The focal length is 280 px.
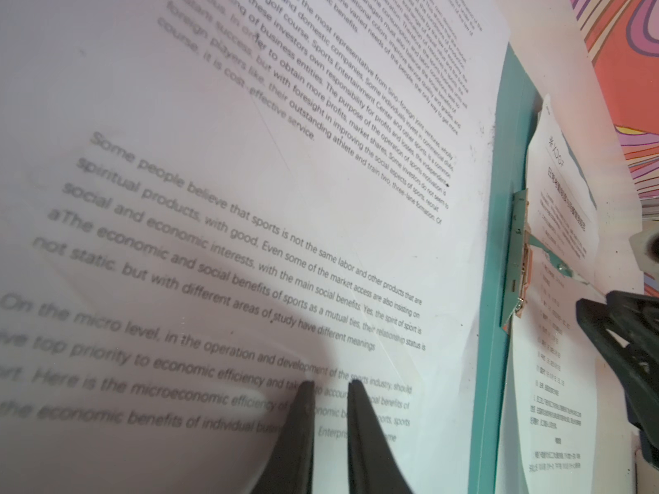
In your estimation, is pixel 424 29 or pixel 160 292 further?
pixel 424 29

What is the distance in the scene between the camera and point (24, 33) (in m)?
0.061

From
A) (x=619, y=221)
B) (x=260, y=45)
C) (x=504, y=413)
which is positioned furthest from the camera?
(x=619, y=221)

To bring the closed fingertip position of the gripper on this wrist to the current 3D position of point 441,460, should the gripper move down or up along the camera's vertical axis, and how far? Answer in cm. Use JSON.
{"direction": "down", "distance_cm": 5.1}

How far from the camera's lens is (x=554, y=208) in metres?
0.260

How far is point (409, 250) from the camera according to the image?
0.135 m

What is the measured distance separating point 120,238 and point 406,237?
11.1 centimetres

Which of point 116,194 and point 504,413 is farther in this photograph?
point 504,413

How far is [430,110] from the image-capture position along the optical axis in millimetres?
151

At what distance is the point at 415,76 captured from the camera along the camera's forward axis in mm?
145

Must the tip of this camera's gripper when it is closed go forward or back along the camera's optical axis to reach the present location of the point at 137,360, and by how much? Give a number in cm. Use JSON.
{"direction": "back", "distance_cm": 2.4}

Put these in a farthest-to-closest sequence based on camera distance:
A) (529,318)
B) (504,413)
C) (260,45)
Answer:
(529,318) > (504,413) > (260,45)

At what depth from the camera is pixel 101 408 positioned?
0.067 metres

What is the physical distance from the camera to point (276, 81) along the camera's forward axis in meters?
0.097

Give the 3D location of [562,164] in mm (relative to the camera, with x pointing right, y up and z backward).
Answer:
(233, 78, -280)

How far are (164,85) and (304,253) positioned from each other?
2.50 inches

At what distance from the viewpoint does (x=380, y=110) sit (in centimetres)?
12.8

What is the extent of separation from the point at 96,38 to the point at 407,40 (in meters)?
0.134

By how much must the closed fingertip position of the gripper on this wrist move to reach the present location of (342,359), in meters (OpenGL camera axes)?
(0.007, 0.008, -0.015)

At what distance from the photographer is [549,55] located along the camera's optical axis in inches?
11.14

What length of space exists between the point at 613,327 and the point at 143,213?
212 mm

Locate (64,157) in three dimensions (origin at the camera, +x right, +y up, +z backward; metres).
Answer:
(-0.063, 0.020, -0.064)

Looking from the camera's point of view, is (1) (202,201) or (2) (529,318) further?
(2) (529,318)

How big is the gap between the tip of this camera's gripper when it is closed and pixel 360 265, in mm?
50

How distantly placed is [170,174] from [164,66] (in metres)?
0.029

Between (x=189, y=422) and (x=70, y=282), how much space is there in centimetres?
4.6

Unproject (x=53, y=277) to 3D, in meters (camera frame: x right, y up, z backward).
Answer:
(-0.063, -0.006, -0.063)
